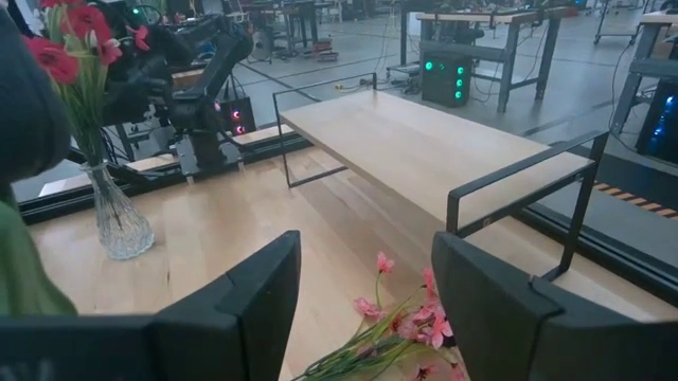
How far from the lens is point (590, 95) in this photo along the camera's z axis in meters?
3.384

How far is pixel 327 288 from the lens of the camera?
43.2 centimetres

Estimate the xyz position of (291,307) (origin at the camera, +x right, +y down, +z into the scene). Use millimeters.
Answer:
(-12, 32, 92)

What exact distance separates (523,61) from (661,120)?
4.994 feet

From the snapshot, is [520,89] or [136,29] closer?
[136,29]

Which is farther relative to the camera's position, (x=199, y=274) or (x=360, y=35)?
(x=360, y=35)

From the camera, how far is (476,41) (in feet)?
11.499

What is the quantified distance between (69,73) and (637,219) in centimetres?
240.0

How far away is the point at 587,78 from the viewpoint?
3.537 metres

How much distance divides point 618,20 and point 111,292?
15.977 ft

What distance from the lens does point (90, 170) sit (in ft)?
1.523

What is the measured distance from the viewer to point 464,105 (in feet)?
11.880

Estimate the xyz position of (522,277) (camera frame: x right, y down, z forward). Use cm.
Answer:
(3.9, 1.9, 7.2)

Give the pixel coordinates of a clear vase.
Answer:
(116,224)

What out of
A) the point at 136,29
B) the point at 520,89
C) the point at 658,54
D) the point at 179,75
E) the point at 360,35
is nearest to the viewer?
the point at 136,29

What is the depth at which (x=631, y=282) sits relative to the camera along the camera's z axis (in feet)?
1.306

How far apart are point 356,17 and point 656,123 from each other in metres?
3.532

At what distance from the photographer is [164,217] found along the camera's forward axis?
60.6cm
